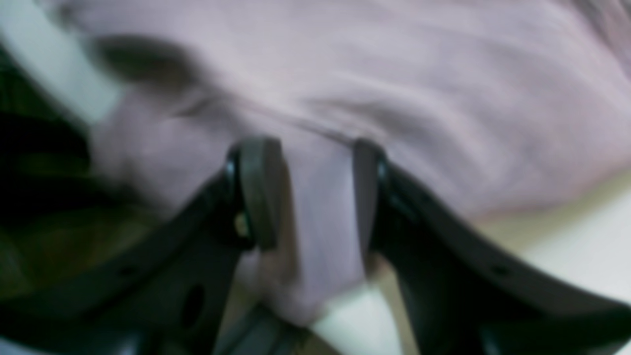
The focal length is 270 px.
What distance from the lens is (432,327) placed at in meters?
0.071

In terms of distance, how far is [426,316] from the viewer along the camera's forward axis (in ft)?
0.242
